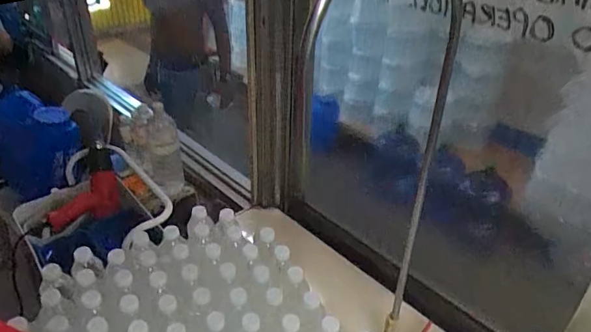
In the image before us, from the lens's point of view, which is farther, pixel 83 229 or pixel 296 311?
pixel 83 229

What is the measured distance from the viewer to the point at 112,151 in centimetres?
140.5

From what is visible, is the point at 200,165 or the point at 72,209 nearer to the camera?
the point at 72,209

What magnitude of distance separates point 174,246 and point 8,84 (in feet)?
5.486

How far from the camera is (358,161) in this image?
1016mm

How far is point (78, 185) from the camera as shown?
1391 millimetres

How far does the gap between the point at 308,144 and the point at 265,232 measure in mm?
242

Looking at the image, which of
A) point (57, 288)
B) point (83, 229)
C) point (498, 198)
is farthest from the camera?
point (498, 198)

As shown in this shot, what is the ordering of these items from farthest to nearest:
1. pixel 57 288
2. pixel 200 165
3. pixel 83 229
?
1. pixel 200 165
2. pixel 83 229
3. pixel 57 288

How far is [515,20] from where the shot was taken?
65.3 cm

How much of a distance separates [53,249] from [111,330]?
652 millimetres

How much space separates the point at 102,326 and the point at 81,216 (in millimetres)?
708

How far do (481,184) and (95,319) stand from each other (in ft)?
6.333

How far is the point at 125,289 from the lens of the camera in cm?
77.3

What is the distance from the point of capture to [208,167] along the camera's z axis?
148.3 cm

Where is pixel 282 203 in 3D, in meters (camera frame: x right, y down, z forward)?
(-0.037, 0.104, 1.266)

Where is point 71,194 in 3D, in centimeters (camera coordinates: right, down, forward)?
(-67.6, 8.5, 136.8)

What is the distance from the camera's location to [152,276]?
79.1cm

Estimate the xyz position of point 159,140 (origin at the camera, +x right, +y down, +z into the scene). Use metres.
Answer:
(-0.412, -0.076, 1.369)

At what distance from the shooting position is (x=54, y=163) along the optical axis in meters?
1.817

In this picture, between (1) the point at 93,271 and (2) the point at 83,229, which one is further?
(2) the point at 83,229

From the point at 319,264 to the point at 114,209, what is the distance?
65.6 cm

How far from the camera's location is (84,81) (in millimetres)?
2201
